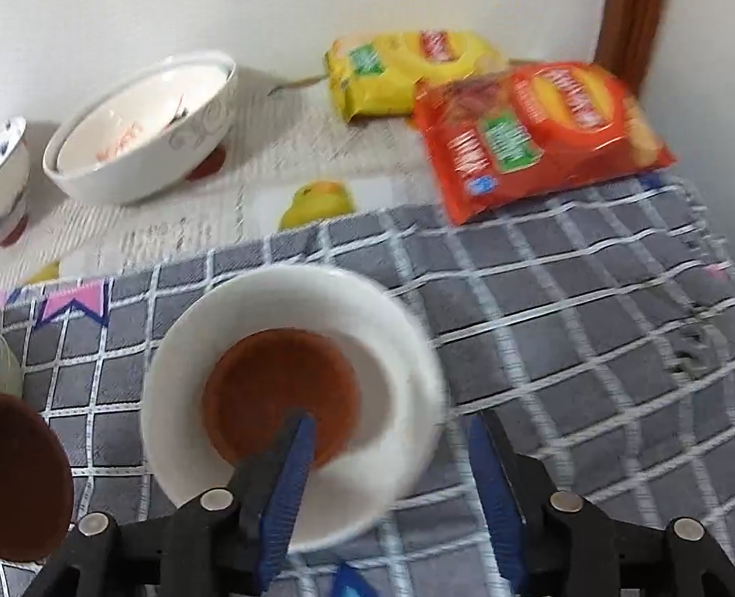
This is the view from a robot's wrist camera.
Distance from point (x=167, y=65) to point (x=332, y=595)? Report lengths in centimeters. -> 47.6 cm
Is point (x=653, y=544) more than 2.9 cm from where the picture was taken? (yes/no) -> Yes
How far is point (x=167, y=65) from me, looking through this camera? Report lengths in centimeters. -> 36.6 cm
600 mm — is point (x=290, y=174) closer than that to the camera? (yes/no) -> Yes
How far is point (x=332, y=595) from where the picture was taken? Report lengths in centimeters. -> 15.9 cm
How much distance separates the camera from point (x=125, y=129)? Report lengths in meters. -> 0.373 m
